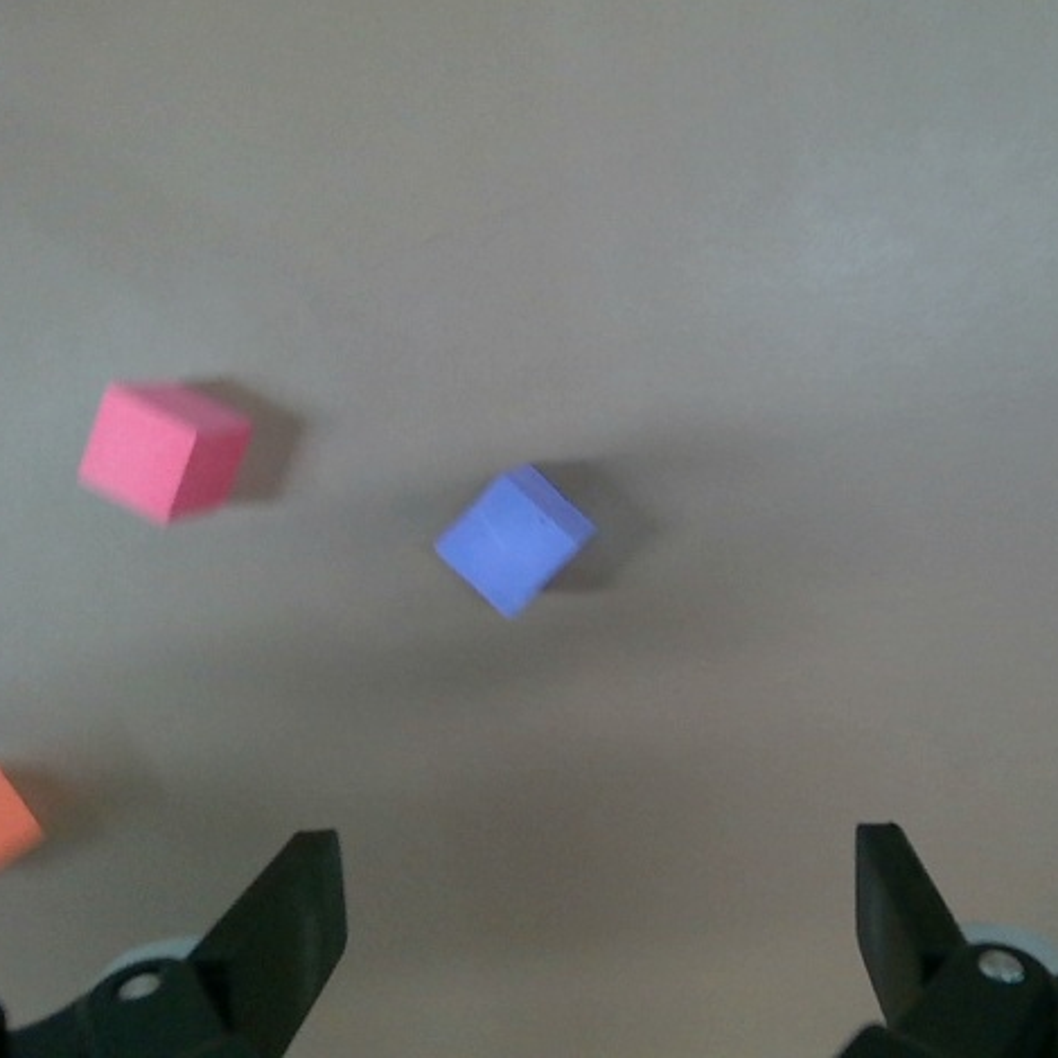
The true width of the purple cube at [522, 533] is 7.4 centimeters.
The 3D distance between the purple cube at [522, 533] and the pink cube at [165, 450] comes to 21.0 centimeters.
